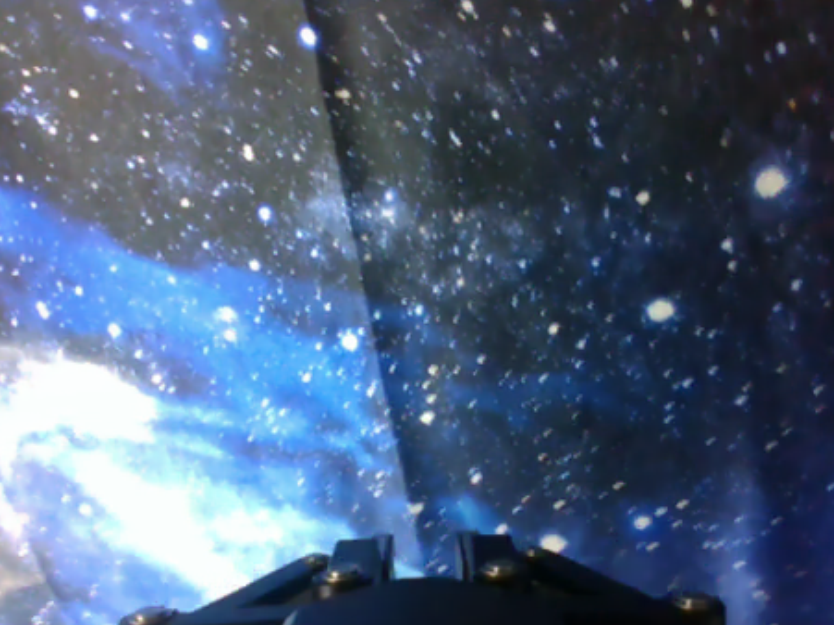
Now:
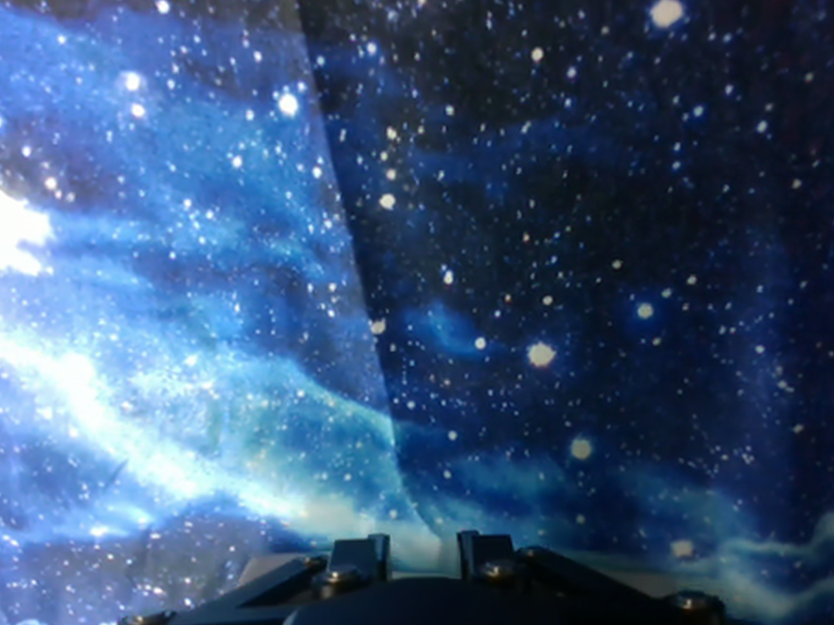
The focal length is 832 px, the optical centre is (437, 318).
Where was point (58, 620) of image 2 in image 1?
out of view
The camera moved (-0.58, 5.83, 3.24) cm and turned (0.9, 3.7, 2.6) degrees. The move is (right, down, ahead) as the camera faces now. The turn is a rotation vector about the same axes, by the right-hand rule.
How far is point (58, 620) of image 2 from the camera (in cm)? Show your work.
Same point in image 1: out of view, so can't triangulate
Depth ≈ 37.2 cm
